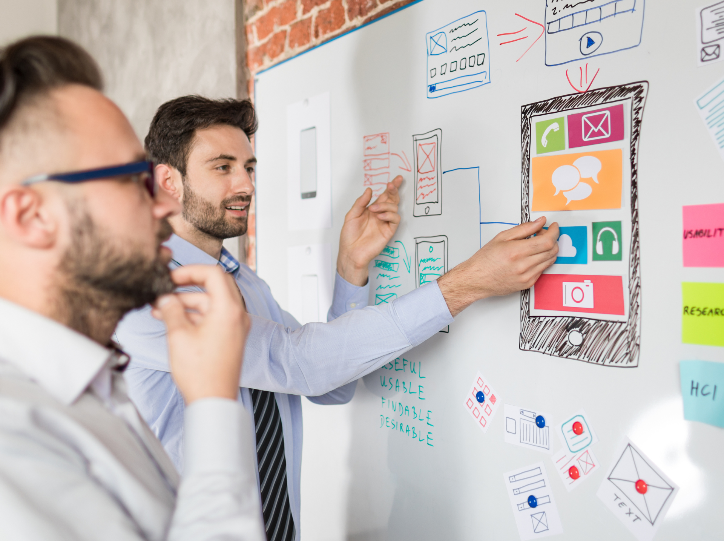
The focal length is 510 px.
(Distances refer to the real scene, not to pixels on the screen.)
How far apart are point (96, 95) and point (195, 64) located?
1997 mm

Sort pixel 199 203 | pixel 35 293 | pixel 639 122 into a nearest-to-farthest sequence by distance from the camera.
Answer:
pixel 35 293 → pixel 639 122 → pixel 199 203

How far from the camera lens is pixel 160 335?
119 cm

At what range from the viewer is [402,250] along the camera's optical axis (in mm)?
1479

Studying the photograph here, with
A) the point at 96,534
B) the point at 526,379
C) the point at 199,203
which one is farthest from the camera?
the point at 199,203

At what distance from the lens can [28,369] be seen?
1.93 ft

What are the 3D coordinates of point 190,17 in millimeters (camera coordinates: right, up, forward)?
(-827, 1224, 2469)

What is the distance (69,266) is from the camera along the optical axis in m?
0.63

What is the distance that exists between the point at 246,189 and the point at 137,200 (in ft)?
2.93

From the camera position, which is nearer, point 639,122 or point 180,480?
point 180,480

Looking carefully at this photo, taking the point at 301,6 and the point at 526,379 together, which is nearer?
the point at 526,379

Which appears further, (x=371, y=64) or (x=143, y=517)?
(x=371, y=64)

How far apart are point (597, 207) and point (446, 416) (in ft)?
2.14

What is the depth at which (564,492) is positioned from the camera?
1.09 metres

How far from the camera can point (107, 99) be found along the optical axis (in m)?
0.71

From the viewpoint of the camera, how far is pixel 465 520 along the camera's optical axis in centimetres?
129

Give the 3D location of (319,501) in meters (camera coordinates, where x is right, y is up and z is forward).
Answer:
(-0.15, -0.81, 1.78)

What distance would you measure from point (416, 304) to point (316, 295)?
733mm

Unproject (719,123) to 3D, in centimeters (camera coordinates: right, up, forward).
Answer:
(61, 25, 87)

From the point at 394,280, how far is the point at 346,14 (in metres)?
0.91

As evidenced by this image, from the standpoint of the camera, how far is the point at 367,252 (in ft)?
4.87

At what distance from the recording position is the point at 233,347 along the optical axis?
690 mm

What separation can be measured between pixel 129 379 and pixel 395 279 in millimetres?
763
